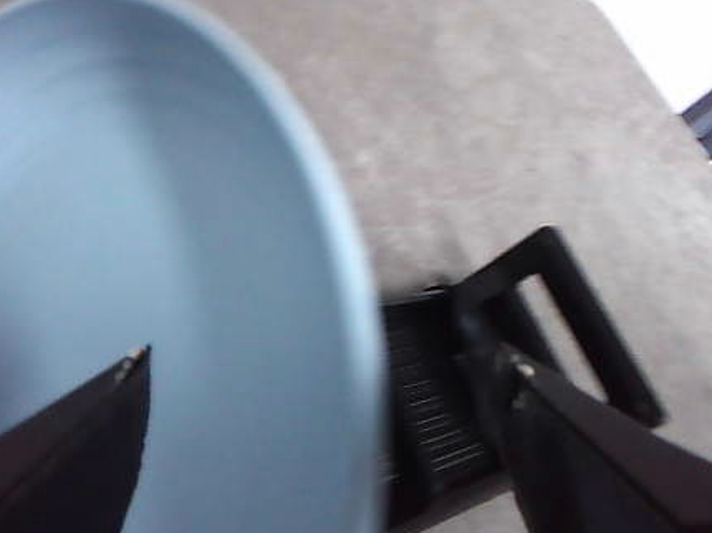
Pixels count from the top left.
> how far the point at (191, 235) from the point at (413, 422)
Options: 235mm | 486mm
235mm
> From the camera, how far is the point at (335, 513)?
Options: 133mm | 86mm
133mm
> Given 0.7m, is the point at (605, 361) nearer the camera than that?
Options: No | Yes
Yes
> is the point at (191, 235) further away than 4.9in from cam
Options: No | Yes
Yes
